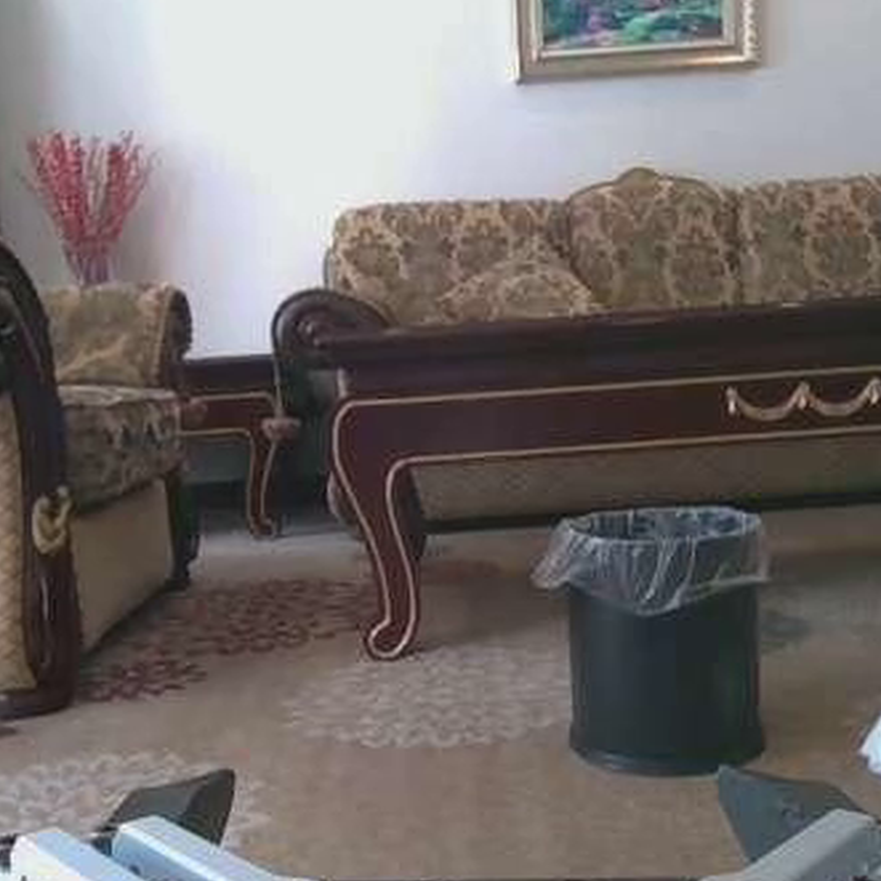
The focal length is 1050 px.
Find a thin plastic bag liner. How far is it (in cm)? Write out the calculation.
Location: (642, 560)
Opposite edges: (541, 562), (767, 562)
Span in pixels = 767 - 541 = 226 px
True span ≈ 24.3 cm
Depth = focal length * true span / span in pixels = 1050 * 24.3 / 226 = 112.9 cm
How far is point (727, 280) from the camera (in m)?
3.279
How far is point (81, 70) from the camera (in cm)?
346.7
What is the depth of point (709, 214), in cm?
328.5
